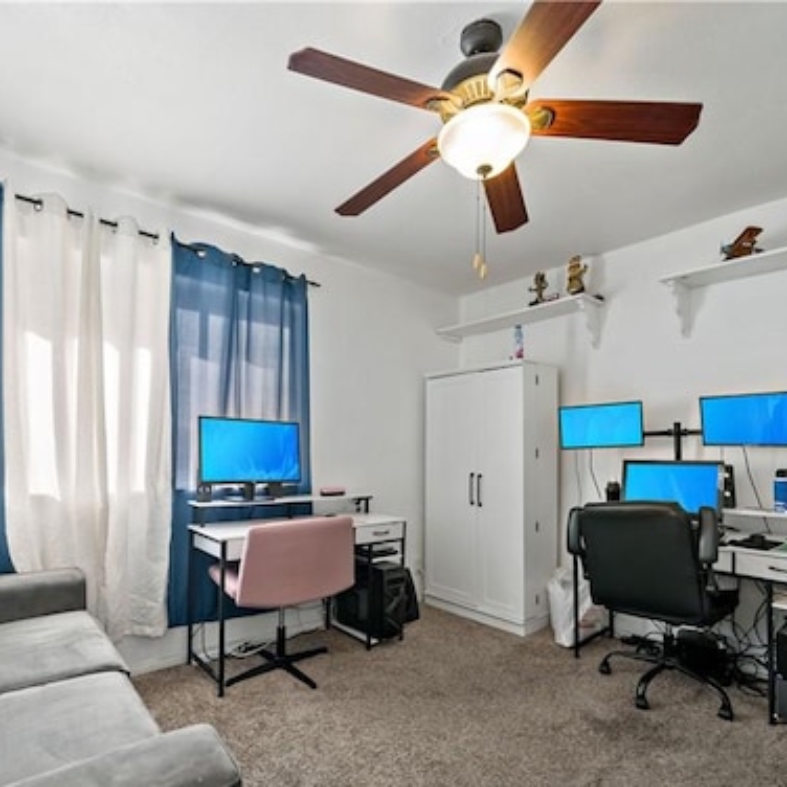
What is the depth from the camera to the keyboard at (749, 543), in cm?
246.5
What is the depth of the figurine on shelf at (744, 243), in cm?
270.7
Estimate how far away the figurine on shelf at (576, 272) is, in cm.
343.7
